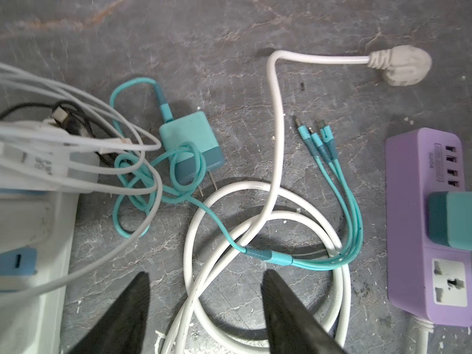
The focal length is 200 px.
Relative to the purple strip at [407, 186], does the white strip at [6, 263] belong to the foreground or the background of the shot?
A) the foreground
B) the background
A
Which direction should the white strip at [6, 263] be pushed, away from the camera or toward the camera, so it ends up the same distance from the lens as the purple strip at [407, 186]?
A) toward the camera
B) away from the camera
B
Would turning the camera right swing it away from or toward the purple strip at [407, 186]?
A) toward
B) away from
A
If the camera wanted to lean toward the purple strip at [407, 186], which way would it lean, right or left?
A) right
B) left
A
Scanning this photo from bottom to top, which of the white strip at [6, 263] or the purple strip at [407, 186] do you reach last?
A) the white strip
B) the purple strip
B
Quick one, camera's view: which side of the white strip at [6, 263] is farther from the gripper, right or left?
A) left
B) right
A
